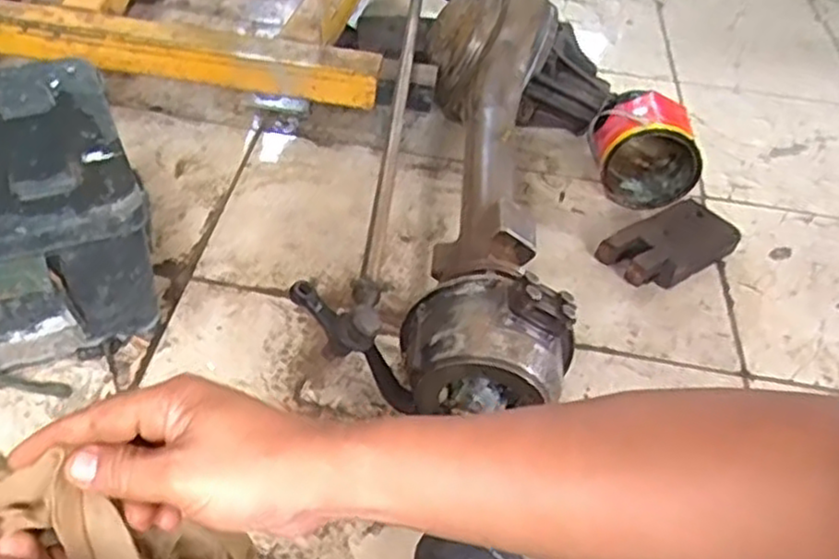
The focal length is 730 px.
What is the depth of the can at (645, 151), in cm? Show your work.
Opposite edges: (645, 90), (645, 211)
Real span: about 19.9 cm
Apparent span = 211 - 90 = 121 px
Depth = focal length * real span / apparent span = 730 * 19.9 / 121 = 120.1 cm
